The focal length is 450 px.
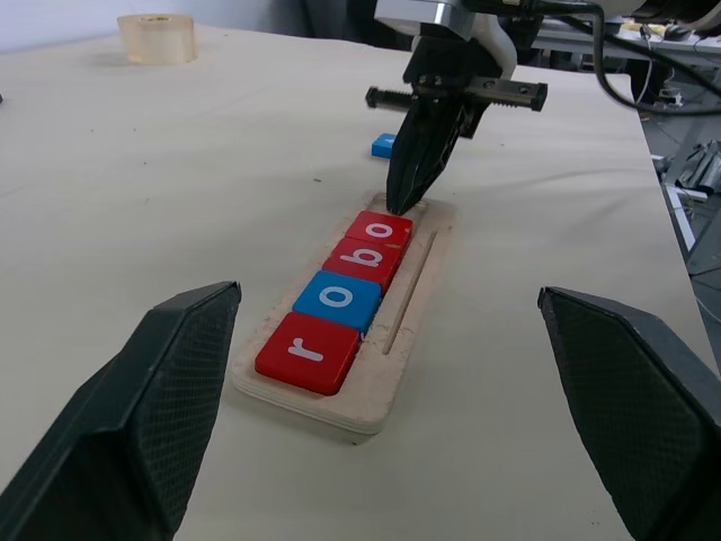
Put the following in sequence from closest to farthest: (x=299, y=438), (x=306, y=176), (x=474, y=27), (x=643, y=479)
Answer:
(x=643, y=479) < (x=299, y=438) < (x=474, y=27) < (x=306, y=176)

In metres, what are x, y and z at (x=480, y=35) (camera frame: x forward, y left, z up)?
(0.237, -0.064, 0.128)

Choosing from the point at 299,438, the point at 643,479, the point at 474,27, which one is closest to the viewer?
the point at 643,479

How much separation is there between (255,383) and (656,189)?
31.6cm

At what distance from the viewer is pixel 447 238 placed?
0.228 metres

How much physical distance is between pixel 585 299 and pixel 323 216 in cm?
18.4

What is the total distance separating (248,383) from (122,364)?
0.287 feet

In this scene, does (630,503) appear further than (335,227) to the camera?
No

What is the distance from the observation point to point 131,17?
530 millimetres

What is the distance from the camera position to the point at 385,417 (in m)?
0.141

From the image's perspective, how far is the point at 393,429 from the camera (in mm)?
146

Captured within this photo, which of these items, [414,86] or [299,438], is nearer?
[299,438]

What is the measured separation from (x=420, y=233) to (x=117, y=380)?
0.184m

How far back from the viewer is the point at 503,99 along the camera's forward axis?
0.241 m

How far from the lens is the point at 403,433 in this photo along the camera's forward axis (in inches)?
5.72

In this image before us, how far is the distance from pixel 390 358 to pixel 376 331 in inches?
0.55

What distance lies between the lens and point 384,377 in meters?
0.152

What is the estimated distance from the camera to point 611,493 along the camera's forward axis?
0.074 metres

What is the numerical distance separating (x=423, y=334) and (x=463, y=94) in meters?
0.143

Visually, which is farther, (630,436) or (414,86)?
(414,86)

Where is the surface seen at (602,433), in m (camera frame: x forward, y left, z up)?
(0.078, -0.042, -0.028)

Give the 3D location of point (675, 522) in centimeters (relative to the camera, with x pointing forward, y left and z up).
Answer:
(6.1, -4.4, -3.5)

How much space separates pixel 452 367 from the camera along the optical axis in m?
0.169
